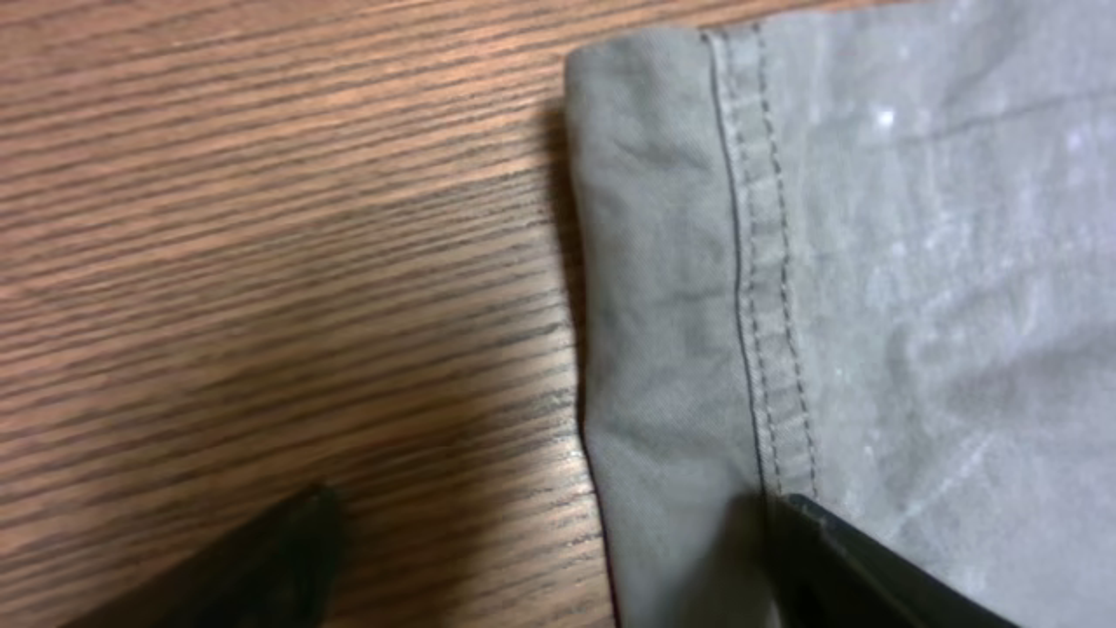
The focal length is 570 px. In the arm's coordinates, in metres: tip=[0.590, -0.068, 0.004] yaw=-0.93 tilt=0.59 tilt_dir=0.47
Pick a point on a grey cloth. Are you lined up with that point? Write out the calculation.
Grey cloth: pixel (843, 164)
Spot straight below the gripper: (548, 503)
Gap right in the picture: about 0.050 m
Gap up in the picture: about 0.061 m
Picture right, in the arm's axes = (cos(yaw), sin(yaw)) = (cos(-0.93), sin(-0.93)) = (0.598, -0.802)
Picture up, in the arm's axes = (-sin(yaw), cos(yaw)) = (0.802, 0.598)
Move = gap right * picture right + gap up * picture up = 0.050 * (0.598, -0.802) + 0.061 * (0.802, 0.598) = (0.079, -0.004) m
New position = tip + move = (0.590, -0.068) + (0.079, -0.004) = (0.669, -0.072) m
Distance to move = sqrt(0.079^2 + (-0.004)^2) = 0.079 m
Lined up (within 0.02 m)? 0.079 >= 0.02, so no
